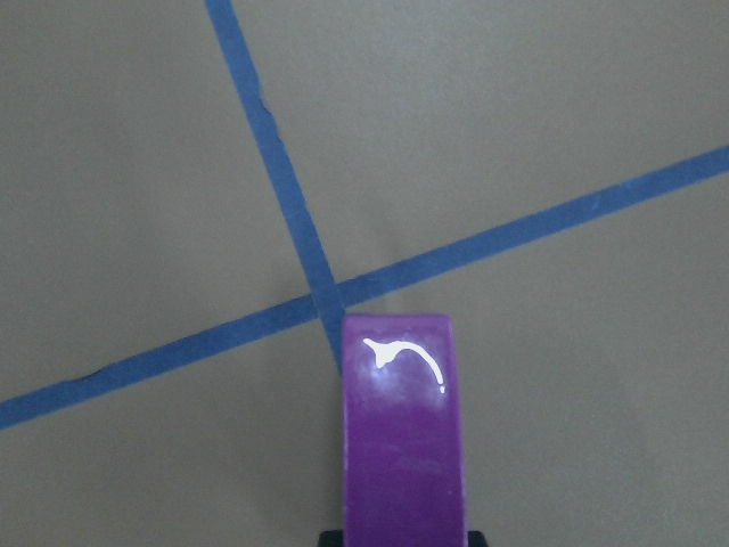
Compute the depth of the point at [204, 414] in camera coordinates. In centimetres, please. 20.0
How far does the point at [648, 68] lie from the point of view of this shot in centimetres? 21.0
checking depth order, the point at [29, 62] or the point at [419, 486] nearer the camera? point at [419, 486]
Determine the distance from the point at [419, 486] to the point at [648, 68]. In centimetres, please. 18.2
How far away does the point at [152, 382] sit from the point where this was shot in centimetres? 20.1
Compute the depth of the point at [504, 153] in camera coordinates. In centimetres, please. 20.7
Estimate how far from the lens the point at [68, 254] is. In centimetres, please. 20.6
